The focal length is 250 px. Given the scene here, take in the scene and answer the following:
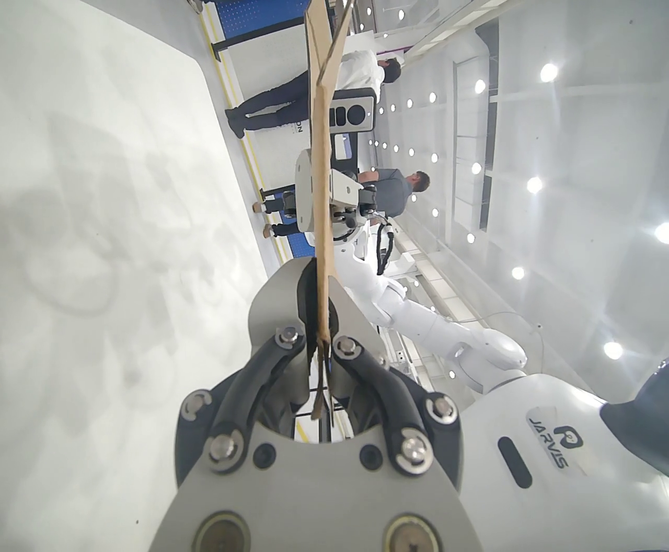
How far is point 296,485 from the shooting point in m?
0.05

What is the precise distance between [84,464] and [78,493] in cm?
1.8

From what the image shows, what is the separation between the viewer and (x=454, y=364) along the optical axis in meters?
0.59

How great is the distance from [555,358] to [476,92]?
3975 millimetres

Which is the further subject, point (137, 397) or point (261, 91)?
point (261, 91)

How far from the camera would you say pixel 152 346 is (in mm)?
249

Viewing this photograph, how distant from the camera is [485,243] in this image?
412.6 cm

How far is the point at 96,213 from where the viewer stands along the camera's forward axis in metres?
0.21

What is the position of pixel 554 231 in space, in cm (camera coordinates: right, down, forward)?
(288.3, -59.6, 291.1)

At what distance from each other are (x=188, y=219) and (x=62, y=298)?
21.3cm

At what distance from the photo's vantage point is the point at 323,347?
10.7cm

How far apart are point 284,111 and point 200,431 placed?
283.1cm

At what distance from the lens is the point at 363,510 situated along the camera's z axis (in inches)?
1.92

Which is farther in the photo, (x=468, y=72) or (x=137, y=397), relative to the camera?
(x=468, y=72)

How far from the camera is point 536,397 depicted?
1.231ft

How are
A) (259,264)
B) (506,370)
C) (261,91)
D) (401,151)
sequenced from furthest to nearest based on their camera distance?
(401,151) > (261,91) > (259,264) > (506,370)

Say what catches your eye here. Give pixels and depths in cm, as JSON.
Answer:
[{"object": "cardboard", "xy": [320, 220], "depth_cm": 10.5}]

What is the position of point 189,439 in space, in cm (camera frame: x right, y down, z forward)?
(-3.5, 4.3, 6.5)
